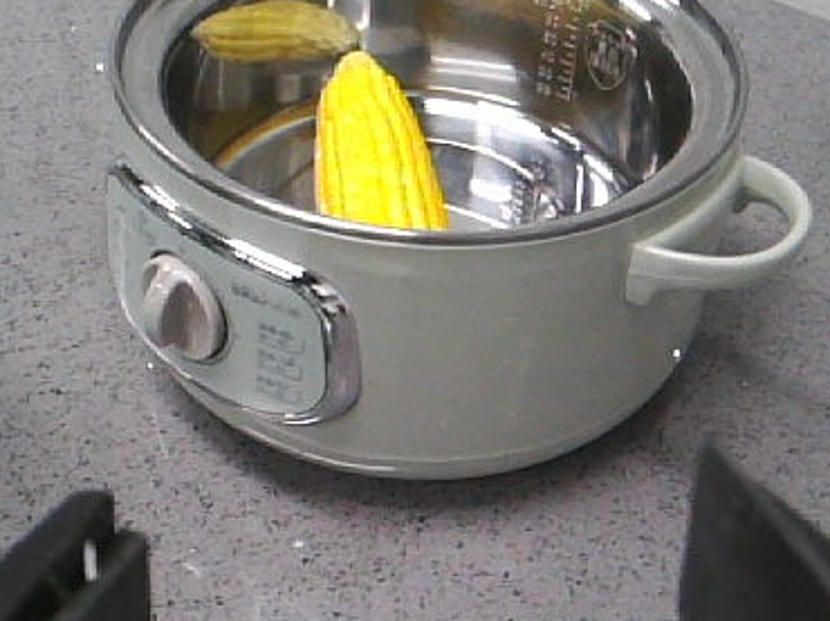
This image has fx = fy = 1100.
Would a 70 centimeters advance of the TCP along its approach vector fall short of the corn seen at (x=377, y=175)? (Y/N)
N

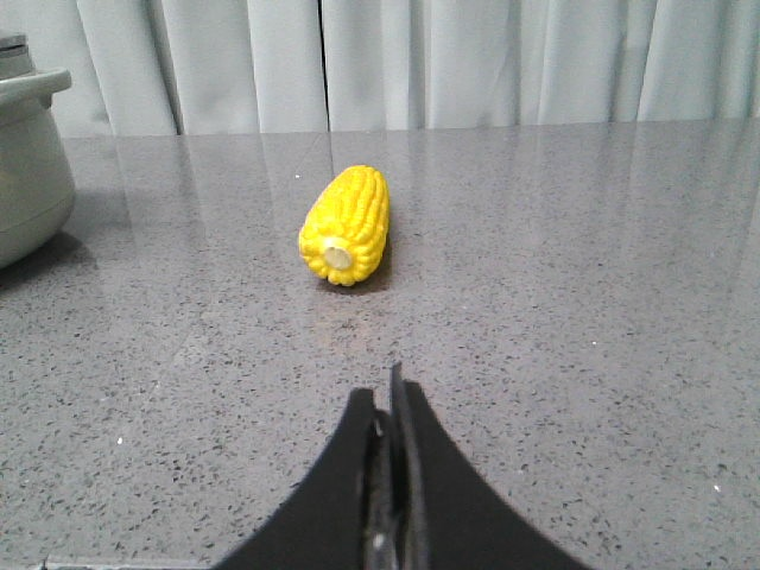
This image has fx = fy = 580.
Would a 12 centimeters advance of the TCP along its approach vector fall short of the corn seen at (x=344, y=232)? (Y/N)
Y

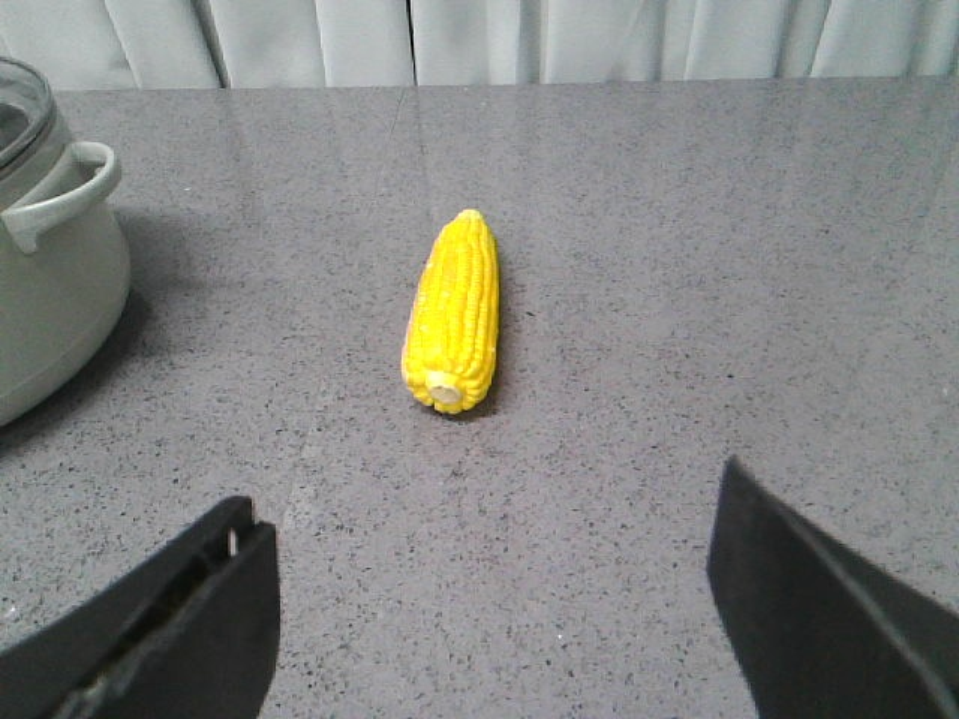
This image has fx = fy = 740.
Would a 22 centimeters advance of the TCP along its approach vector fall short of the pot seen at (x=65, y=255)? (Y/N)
Y

